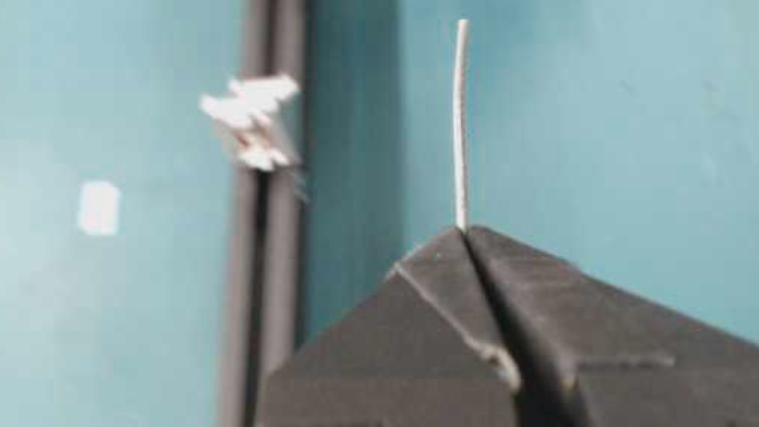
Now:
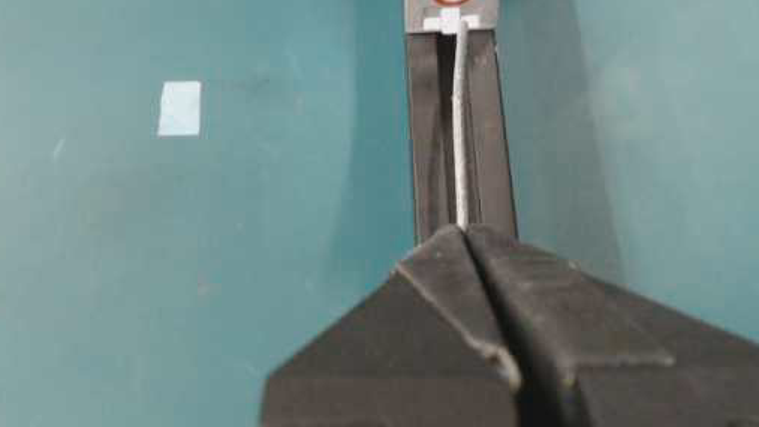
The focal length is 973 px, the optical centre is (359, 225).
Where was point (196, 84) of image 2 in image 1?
[112, 188]
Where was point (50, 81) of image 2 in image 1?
[6, 188]
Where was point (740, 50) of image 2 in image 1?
[532, 147]
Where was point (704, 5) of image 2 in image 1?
[510, 107]
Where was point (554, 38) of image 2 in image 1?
[388, 140]
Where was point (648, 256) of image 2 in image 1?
hidden
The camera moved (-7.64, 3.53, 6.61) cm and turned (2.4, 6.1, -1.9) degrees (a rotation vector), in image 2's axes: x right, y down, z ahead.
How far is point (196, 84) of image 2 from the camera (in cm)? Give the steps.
In image 1: (112, 188)
Lens distortion: small
With the camera's turn undone = (112, 188) rotated by (-2.4, -6.1, 1.9) degrees = (-1, 218)
Disparity in x = -1 - 196 = -197 px
Pixels from centre = -1 - 359 = -360 px
Depth = (focal length × move right - pixels from centre × move ahead) / disparity = (973 × (-7.64) - (-360) × 6.61) / (-197) = (-7433.72 - (-2379.6)) / (-197) = -5054.12 / (-197) = 25.7 cm
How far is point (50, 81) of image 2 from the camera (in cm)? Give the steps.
In image 1: (6, 188)
Lens distortion: small
With the camera's turn undone = (6, 188) rotated by (-2.4, -6.1, 1.9) degrees = (-115, 214)
Disparity in x = -115 - 50 = -165 px
Pixels from centre = -115 - 359 = -474 px
Depth = (focal length × move right - pixels from centre × move ahead) / disparity = (973 × (-7.64) - (-474) × 6.61) / (-165) = (-7433.72 - (-3133.14)) / (-165) = -4300.58 / (-165) = 26.1 cm
